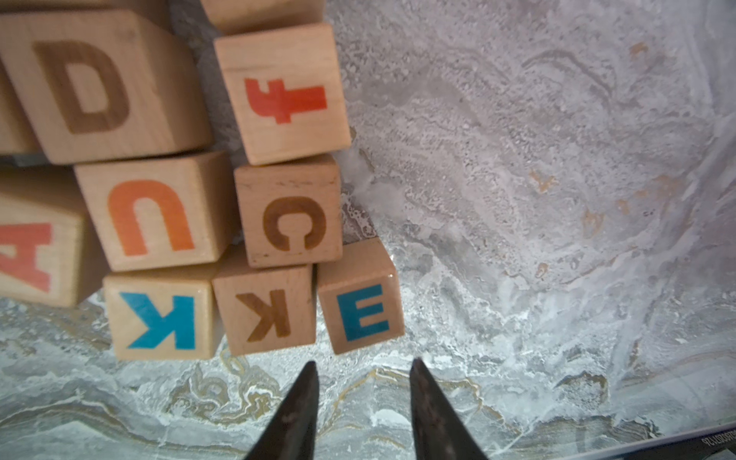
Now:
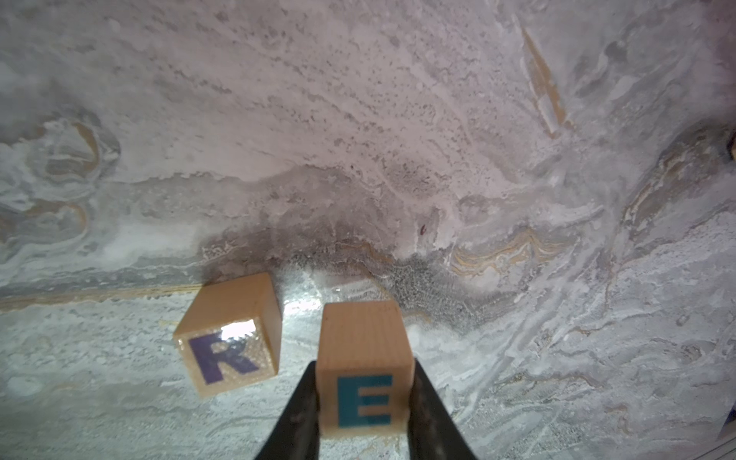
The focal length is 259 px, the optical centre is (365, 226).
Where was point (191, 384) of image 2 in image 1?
out of view
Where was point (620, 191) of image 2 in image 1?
out of view
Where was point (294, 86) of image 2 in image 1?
out of view
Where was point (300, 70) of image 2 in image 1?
out of view
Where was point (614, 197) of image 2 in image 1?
out of view
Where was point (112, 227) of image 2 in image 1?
out of view
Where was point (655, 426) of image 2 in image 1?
out of view
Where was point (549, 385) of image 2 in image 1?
out of view
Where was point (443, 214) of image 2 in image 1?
out of view
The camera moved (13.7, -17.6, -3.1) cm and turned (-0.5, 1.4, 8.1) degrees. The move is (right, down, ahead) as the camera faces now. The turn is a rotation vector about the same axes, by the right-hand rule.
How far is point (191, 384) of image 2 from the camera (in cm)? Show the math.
Same point in image 1: out of view, so can't triangulate
Depth ≈ 12.7 cm
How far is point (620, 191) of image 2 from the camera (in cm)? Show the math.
Same point in image 1: out of view, so can't triangulate
Depth ≈ 15.7 cm
